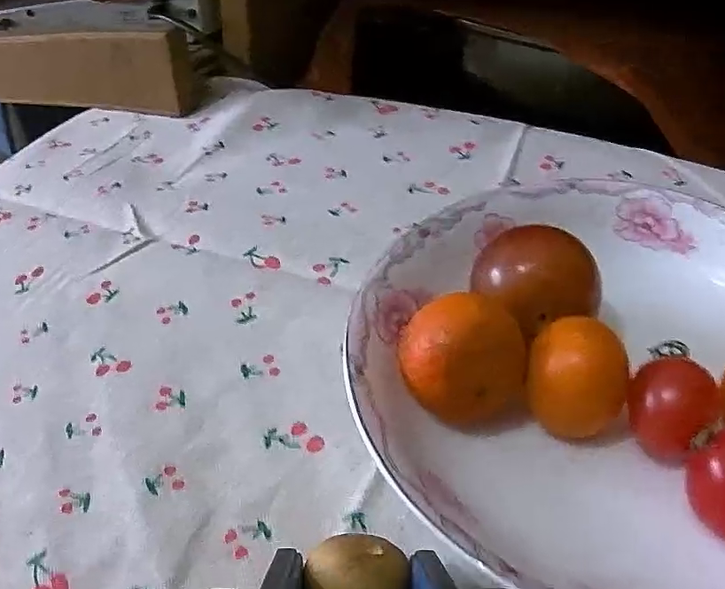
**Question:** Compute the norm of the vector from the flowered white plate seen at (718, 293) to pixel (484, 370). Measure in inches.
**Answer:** Best guess: 5 inches.

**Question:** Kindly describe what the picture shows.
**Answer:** A gripper holds a rounded brownish item near a floral dish containing orange and red fruits, including tomatoes, on a table covered with a cherry-patterned cloth.

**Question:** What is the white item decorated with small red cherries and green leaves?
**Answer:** It is a tablecloth.

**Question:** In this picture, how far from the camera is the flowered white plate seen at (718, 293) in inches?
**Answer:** 9 inches, roughly.

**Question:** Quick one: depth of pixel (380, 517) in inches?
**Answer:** Estimated at 7 inches.

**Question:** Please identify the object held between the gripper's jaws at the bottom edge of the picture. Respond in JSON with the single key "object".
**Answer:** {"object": "a rounded, yellowish-brown item"}

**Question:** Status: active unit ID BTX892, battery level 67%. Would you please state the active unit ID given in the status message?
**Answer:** The unit ID is BTX892.

